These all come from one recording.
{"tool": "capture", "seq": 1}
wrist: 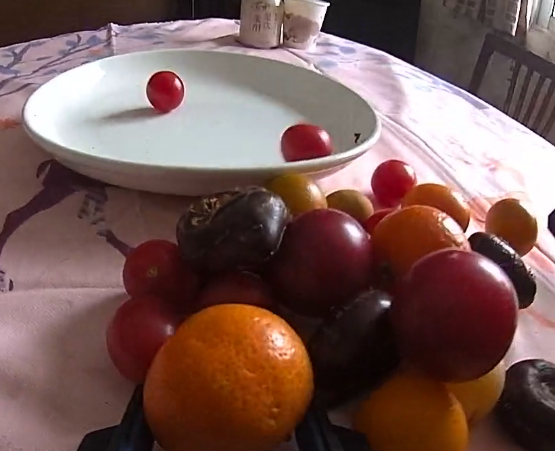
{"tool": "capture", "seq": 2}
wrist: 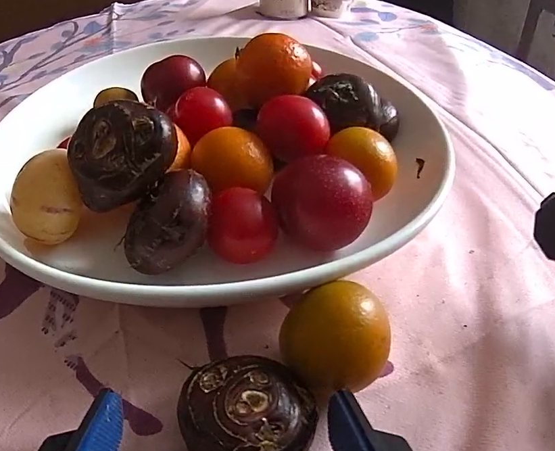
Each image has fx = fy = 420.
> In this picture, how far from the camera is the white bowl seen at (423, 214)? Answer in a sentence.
I'd estimate 15.4 cm.
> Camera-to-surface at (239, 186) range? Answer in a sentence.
The surface at (239, 186) sits about 17.1 cm away.
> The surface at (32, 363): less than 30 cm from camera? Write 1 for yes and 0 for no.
1
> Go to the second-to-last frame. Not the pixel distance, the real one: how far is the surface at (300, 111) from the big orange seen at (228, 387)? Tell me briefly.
29.8 cm or so.
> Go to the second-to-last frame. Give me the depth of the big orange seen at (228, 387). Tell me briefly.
9.3 cm or so.
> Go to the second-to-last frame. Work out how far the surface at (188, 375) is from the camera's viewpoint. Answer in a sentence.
It's 9.5 cm away.
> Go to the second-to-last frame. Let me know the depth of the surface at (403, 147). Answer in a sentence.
The camera is 34.4 cm from the surface at (403, 147).
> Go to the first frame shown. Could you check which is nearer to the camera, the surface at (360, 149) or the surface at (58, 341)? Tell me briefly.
Should be the surface at (58, 341).
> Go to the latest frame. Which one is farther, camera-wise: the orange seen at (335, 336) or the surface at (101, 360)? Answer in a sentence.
The surface at (101, 360) is the more distant one.
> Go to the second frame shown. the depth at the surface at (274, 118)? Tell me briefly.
Approximately 18.0 cm.
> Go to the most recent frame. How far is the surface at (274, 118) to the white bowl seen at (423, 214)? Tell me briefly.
Close to 7.5 cm.
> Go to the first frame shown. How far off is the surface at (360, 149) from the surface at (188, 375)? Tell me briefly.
approx 18.0 cm
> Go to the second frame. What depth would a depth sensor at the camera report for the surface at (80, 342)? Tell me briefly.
Depth: 14.4 cm.
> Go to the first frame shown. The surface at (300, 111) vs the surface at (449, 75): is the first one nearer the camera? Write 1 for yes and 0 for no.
1
